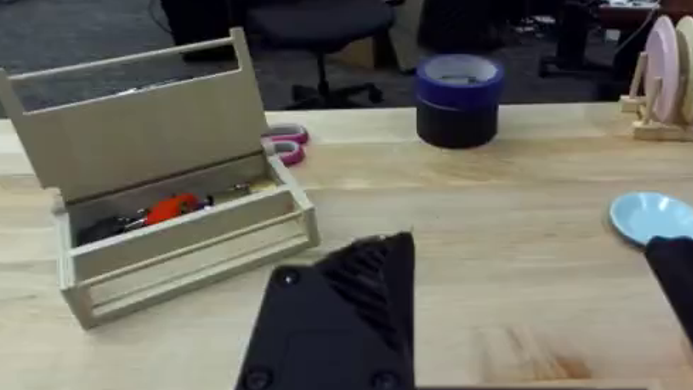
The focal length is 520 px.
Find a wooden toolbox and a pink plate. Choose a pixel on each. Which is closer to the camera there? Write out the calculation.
Wooden toolbox: at (133, 148), depth: about 43.5 cm
Pink plate: at (663, 65), depth: about 54.2 cm
Comparison: 43.5 < 54.2
Closer to the camera: wooden toolbox
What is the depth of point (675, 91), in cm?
53.9
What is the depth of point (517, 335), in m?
0.37
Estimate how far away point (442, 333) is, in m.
0.37
